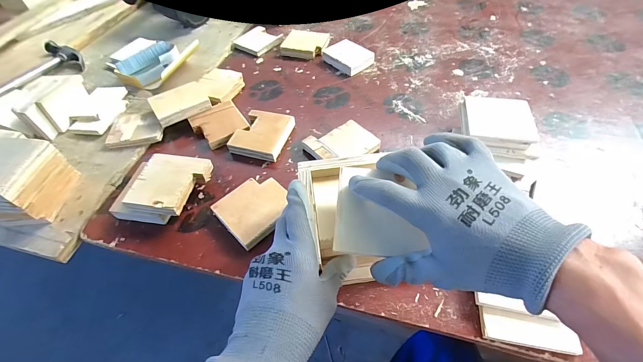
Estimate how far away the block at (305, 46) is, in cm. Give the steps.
Edge pixels: (282, 41), (327, 46)
True size: about 10.2 cm
Size in the image = sqrt((327 - 282)^2 + (46 - 41)^2) = 45 px
Focal length: about 300 px
Distance = focal length * true size / size in the image = 300 * 10.2 / 45 = 68.0 cm
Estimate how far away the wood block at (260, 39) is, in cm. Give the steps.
Edge pixels: (232, 44), (283, 36)
True size: about 12.2 cm
Size in the image = sqrt((283 - 232)^2 + (44 - 36)^2) = 52 px
Distance = focal length * true size / size in the image = 300 * 12.2 / 52 = 70.4 cm
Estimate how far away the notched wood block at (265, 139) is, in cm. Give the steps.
Edge pixels: (227, 146), (294, 117)
True size: about 12.3 cm
Size in the image = sqrt((294 - 227)^2 + (146 - 117)^2) = 73 px
Distance = focal length * true size / size in the image = 300 * 12.3 / 73 = 50.5 cm
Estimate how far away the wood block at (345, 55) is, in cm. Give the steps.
Edge pixels: (327, 47), (367, 68)
True size: about 9.6 cm
Size in the image = sqrt((367 - 327)^2 + (68 - 47)^2) = 45 px
Distance = focal length * true size / size in the image = 300 * 9.6 / 45 = 64.0 cm
